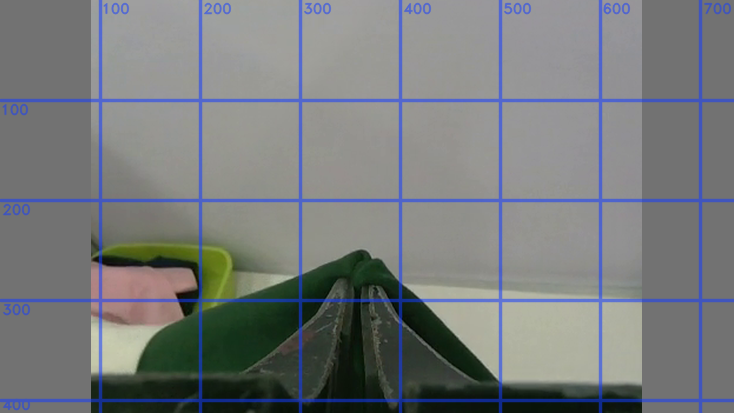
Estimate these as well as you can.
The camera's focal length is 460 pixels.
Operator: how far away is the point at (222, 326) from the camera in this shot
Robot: roughly 180 mm
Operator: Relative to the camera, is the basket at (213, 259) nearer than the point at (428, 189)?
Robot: no
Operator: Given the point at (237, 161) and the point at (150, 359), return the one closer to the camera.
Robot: the point at (150, 359)
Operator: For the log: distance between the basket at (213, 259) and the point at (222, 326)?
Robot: roughly 771 mm
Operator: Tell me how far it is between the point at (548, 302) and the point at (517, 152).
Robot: roughly 281 mm
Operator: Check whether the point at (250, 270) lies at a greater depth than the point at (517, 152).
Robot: yes
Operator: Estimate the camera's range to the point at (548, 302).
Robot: roughly 746 mm
